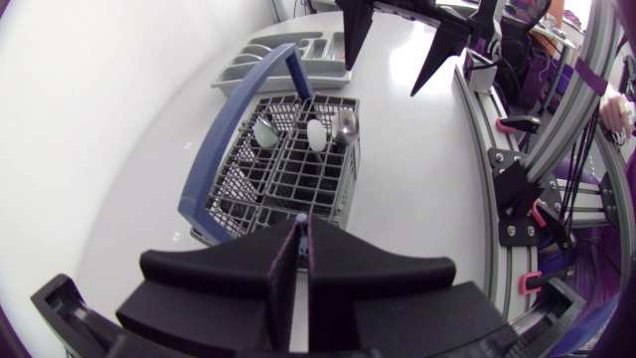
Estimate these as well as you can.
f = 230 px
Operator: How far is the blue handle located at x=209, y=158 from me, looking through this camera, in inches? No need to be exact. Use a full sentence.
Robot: From where the picture was taken, the blue handle located at x=209, y=158 is about 5 inches away.
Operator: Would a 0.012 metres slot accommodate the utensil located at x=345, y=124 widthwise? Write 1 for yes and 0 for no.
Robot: 0
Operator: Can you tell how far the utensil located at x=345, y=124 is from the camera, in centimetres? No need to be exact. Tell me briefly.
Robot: The utensil located at x=345, y=124 sits 21 centimetres from the camera.
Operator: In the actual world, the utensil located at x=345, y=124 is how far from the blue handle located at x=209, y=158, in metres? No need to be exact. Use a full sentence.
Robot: As the crow flies, the utensil located at x=345, y=124 to the blue handle located at x=209, y=158 is 0.13 metres.
